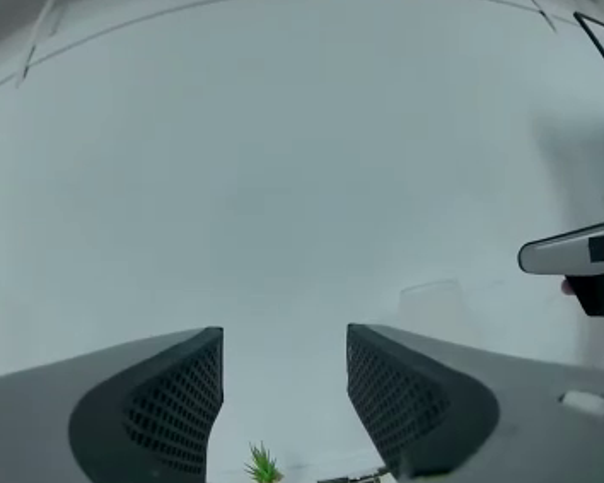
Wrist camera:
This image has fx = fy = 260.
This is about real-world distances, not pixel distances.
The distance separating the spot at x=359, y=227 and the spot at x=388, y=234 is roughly 7 centimetres.
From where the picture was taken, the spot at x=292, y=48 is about 64 centimetres away.
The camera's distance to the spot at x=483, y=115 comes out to 64 centimetres.
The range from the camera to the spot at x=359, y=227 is 59 centimetres.
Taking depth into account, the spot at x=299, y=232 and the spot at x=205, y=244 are 22 centimetres apart.
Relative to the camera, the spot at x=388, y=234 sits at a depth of 59 centimetres.
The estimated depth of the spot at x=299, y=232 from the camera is 59 centimetres.
